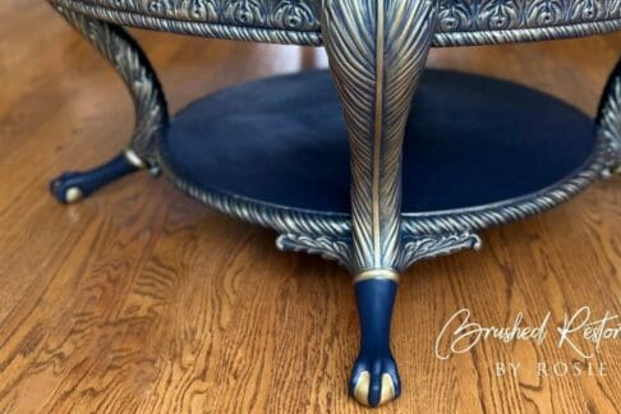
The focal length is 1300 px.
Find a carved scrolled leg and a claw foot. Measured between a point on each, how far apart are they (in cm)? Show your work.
Carved scrolled leg: at (375, 123), depth ~ 150.5 cm
Claw foot: at (375, 344), depth ~ 155.6 cm
Offset in the image plane ~ 26.6 cm
Depth offset = 155.6 - 150.5 = 5.1 cm
Distance = sqrt(offset in the image plane**2 + depth offset**2) = sqrt(26.6**2 + 5.1**2) = 27.1 cm
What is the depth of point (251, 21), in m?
1.493
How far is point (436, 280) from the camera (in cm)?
177.3
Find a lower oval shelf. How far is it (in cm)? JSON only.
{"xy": [437, 147], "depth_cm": 188.7}
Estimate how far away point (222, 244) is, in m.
1.864
